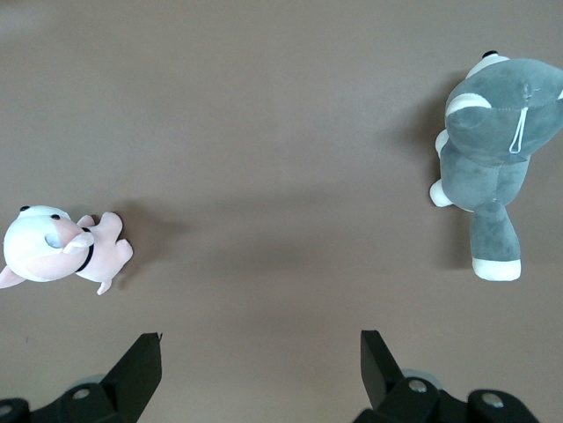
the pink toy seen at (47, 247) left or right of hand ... left
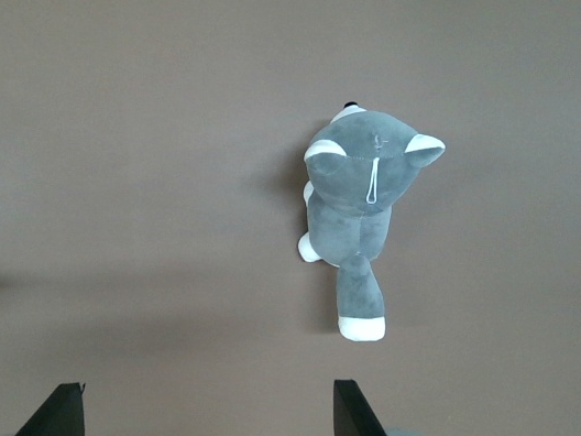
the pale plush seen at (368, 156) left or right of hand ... right
